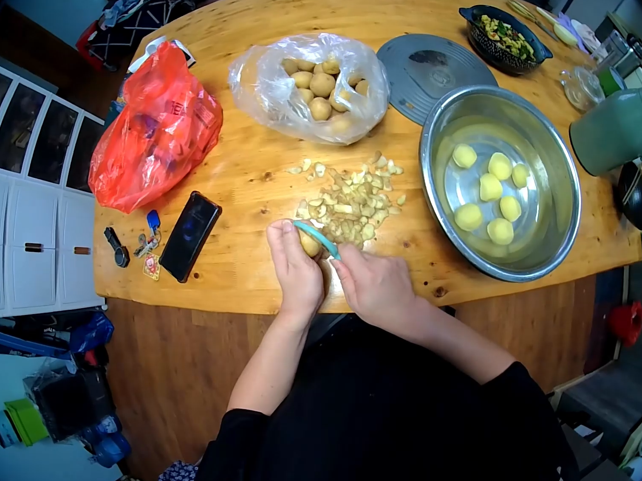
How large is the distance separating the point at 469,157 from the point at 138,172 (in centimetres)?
59.4

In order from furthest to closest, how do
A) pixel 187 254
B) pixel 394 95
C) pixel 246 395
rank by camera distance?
pixel 187 254, pixel 394 95, pixel 246 395

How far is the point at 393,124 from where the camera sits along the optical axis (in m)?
0.424

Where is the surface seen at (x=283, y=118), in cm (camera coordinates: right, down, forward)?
(-6.2, -20.6, 40.2)

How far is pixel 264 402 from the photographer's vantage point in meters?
0.351

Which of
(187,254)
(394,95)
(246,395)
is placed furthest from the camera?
(187,254)

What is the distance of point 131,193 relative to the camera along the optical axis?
39.6 centimetres

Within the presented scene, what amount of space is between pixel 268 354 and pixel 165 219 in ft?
1.150

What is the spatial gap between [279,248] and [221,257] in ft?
0.556

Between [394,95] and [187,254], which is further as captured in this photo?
[187,254]

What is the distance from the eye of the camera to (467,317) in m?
1.099

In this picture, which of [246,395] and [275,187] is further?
[275,187]

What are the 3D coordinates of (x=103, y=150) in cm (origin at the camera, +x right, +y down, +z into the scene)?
(-40.8, -17.3, 34.1)

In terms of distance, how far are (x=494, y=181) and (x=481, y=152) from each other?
71 millimetres

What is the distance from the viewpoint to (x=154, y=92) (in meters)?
0.328

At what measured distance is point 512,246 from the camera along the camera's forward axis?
0.367m

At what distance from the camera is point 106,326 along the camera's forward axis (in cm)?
132.6

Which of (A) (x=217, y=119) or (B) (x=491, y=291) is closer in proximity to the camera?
(B) (x=491, y=291)

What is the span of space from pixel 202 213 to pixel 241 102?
23.5 cm

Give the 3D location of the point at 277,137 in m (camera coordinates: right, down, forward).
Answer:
(-0.081, -0.192, 0.457)

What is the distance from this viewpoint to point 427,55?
0.428 meters

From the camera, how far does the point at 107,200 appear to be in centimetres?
38.7

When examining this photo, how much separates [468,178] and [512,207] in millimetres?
93
